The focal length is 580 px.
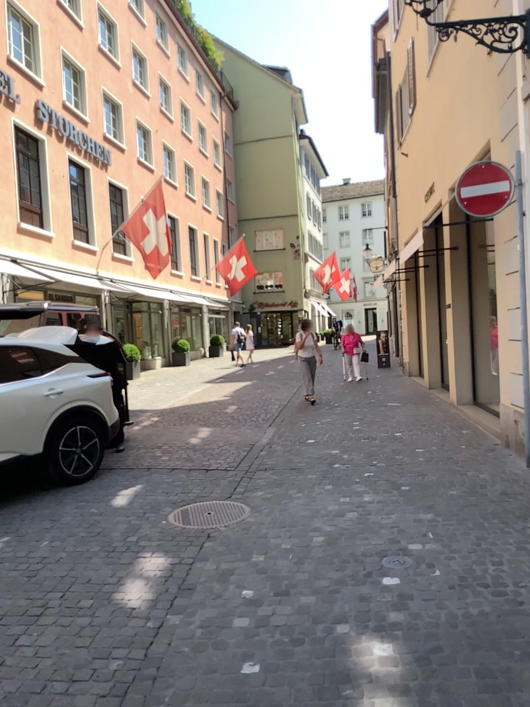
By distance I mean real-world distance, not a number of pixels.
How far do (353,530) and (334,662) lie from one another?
5.59 ft

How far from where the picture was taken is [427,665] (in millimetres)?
2607

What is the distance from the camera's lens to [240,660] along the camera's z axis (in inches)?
109

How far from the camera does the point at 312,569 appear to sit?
12.3ft

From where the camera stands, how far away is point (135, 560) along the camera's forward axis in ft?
13.2

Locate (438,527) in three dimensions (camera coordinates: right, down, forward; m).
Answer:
(1.26, 1.29, 4.27)

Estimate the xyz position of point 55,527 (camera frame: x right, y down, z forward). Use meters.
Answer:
(-1.72, 1.43, 4.76)

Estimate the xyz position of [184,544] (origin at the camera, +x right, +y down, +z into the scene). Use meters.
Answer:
(-0.60, 1.42, 4.30)

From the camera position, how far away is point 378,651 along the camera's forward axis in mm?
2738

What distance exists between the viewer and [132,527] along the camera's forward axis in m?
4.67

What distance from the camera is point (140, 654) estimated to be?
113 inches

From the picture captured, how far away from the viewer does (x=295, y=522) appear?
463 centimetres

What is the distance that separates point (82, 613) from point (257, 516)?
1795 millimetres

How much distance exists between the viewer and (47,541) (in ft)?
14.7
